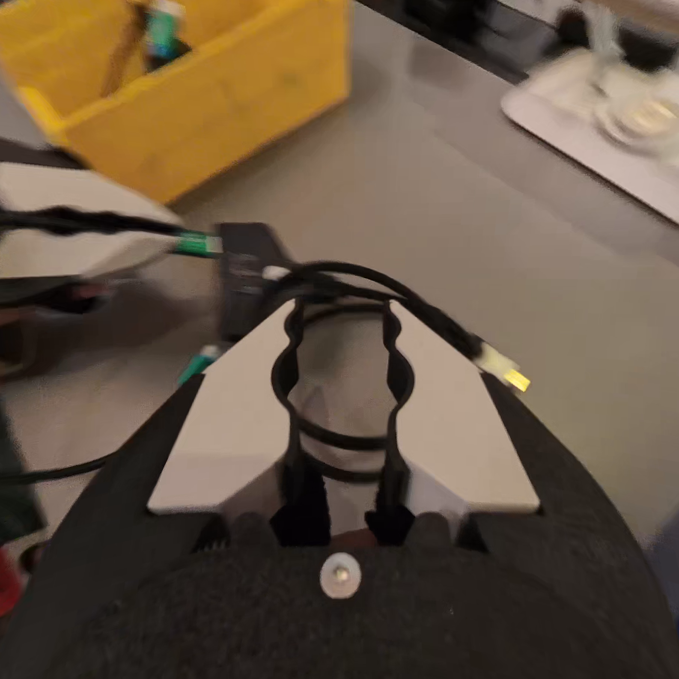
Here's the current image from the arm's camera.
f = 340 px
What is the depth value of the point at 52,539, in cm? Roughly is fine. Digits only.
6
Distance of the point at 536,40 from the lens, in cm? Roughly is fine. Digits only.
40
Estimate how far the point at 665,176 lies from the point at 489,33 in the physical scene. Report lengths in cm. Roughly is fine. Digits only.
28
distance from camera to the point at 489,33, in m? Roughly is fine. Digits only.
0.42
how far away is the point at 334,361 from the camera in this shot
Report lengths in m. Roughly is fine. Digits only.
0.27
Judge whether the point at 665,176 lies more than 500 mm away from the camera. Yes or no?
No
